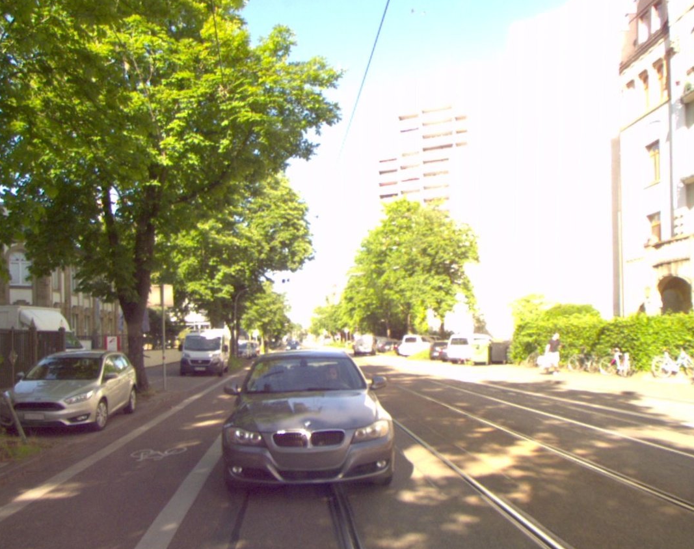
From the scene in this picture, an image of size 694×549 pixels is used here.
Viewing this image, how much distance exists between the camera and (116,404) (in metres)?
11.7

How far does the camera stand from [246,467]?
5.33 meters

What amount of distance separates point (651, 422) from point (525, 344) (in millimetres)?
18943

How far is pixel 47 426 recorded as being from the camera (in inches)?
381

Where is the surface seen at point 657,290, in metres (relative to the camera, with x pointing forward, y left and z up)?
(26.29, -13.08, -0.85)

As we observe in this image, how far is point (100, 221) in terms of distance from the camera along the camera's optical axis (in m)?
18.6

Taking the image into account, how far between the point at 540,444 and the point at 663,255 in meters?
20.1

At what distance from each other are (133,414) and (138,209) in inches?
218

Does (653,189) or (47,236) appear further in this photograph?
(653,189)

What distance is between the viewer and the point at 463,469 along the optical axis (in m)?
7.31

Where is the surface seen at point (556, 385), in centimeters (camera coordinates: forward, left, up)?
(1987, -684, -378)

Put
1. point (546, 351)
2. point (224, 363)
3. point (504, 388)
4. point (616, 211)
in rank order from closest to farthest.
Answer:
point (504, 388) < point (546, 351) < point (224, 363) < point (616, 211)

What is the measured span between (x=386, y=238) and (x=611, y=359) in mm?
40607

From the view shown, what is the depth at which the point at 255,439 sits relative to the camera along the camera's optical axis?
5.55 meters

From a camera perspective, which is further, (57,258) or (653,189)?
(653,189)

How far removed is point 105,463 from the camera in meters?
8.28

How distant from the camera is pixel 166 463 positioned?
26.5ft

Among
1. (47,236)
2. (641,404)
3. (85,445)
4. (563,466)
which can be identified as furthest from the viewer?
(47,236)

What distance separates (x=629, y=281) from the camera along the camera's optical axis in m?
32.0

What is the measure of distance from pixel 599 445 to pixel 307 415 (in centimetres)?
518

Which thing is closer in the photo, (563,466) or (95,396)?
(563,466)

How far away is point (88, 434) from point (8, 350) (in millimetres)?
9063

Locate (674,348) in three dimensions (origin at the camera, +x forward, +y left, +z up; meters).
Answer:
(20.02, -10.61, -2.54)
